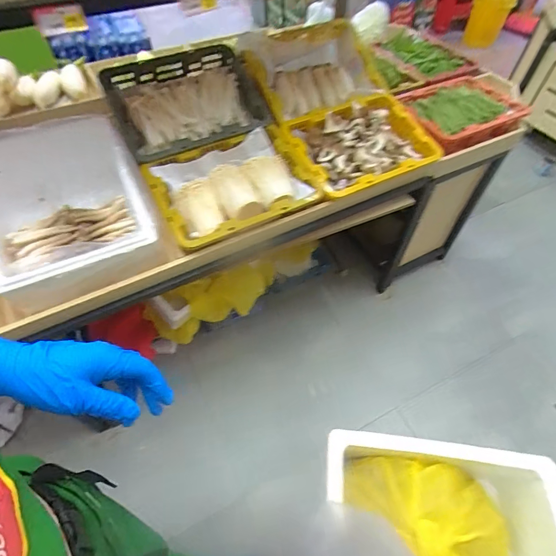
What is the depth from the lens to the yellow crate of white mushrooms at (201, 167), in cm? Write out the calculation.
Edges: (160, 212), (296, 159)
Physical size across the line of sight ≈ 36.3 cm
Size in pixels = √((296 - 160)² + (212 - 159)²) = 146 px
Focal length ≈ 350 px
Depth = focal length × physical size / size in pixels = 350 × 36.3 / 146 = 87.0 cm
